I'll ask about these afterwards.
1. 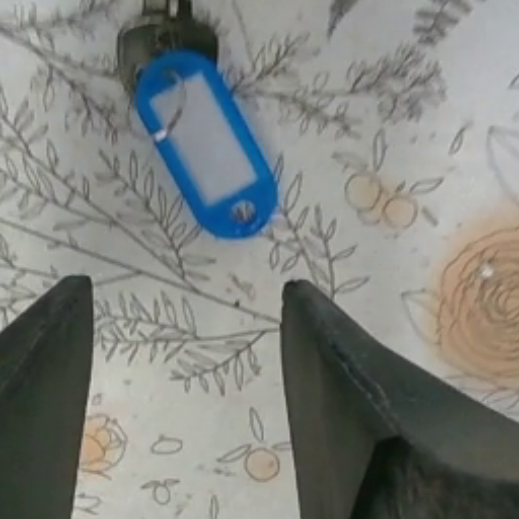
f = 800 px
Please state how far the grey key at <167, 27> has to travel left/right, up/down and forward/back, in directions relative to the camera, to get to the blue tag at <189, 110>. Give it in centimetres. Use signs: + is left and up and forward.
(-0.5, -2.0, 0.2)
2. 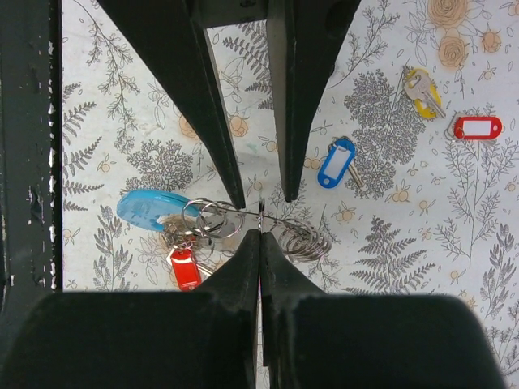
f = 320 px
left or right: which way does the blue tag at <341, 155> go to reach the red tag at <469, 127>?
right
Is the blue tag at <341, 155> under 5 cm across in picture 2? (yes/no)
yes
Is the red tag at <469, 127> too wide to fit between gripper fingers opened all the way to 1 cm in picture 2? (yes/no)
yes
